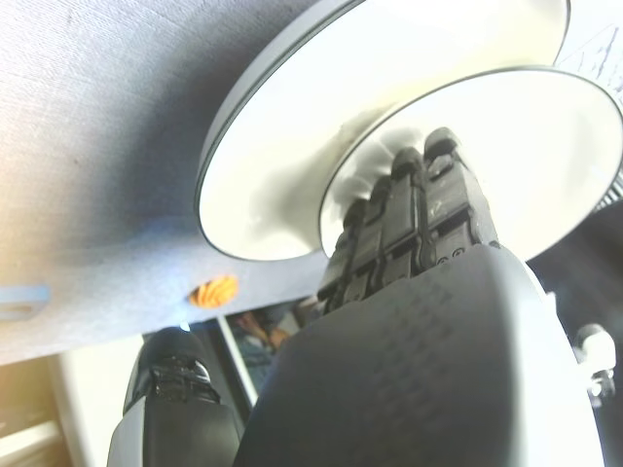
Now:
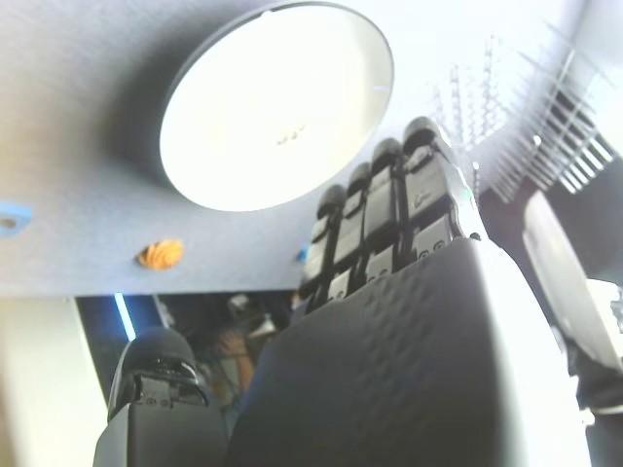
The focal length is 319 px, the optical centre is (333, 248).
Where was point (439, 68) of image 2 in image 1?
[588, 37]
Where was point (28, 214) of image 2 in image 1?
[45, 295]
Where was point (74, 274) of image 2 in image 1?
[119, 323]
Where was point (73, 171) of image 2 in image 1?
[91, 243]
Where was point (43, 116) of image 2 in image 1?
[26, 195]
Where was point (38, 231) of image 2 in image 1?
[65, 301]
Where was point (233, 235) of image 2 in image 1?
[293, 259]
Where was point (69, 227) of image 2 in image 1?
[102, 290]
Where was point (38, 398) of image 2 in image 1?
[106, 406]
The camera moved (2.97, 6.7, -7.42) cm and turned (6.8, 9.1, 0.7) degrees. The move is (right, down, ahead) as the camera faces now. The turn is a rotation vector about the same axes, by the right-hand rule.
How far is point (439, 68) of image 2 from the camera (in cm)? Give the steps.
In image 1: (588, 37)
Lens distortion: too large to triangulate
Estimated depth ≈ 33.9 cm
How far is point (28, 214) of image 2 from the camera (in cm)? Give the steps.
In image 1: (45, 295)
Lens distortion: small
With the camera's turn undone = (45, 295) rotated by (-6.8, -9.1, -0.7) degrees = (-74, 352)
Shift in y = 352 - 214 = 138 px
Pixels from centre = 352 - 248 = 104 px
Depth = (focal length · move down - pixels from centre · move ahead) / shift = (319 · 6.7 - 104 · (-7.42)) / 138 = (2137.3 - (-771.68)) / 138 = 2908.98 / 138 = 21.1 cm
